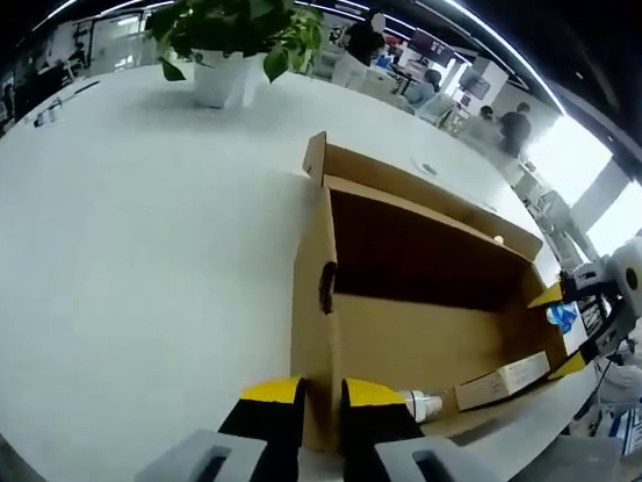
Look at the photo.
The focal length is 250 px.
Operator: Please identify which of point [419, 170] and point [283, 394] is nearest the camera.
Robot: Point [283, 394] is nearer.
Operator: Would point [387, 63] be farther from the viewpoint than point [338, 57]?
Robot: Yes.
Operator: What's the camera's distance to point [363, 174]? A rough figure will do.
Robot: 318 mm from the camera.
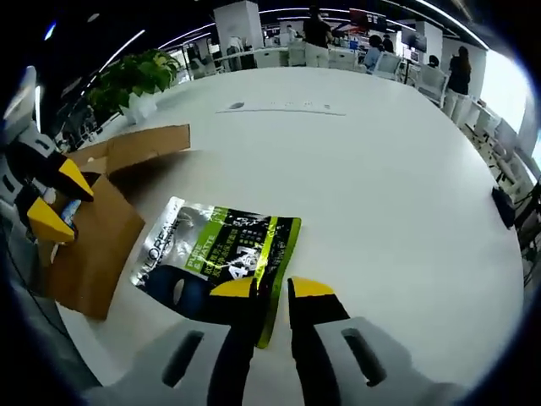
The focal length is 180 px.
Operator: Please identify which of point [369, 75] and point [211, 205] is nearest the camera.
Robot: Point [211, 205] is nearer.
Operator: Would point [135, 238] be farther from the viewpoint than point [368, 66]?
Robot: No.
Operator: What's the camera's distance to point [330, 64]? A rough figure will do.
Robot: 1939 mm from the camera.
